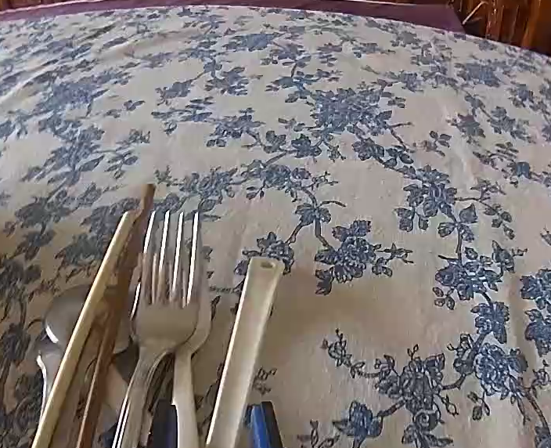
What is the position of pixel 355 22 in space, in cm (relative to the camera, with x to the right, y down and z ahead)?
(10.2, -24.7, 54.9)

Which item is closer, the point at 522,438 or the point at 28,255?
the point at 522,438

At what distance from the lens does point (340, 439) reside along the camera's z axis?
0.520ft

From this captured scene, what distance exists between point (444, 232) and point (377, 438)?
0.13m

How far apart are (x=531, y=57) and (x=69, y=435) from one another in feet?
2.03

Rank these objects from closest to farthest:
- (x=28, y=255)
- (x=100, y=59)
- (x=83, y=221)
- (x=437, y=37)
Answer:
1. (x=28, y=255)
2. (x=83, y=221)
3. (x=100, y=59)
4. (x=437, y=37)

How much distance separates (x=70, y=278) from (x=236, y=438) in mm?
120

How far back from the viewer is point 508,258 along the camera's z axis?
236mm

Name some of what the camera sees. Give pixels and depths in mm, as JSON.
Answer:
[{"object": "floral tablecloth", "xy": [451, 163], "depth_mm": 304}]

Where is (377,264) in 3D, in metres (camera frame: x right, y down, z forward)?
(0.049, 0.018, 0.228)

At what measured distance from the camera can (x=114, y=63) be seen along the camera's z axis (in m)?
0.44

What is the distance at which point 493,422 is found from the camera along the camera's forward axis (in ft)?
0.54

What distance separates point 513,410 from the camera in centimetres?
16.6

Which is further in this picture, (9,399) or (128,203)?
(128,203)

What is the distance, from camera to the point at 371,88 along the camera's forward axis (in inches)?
15.33

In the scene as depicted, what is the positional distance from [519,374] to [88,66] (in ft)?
1.45

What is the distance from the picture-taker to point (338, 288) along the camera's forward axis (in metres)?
0.21

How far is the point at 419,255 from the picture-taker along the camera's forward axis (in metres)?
0.23
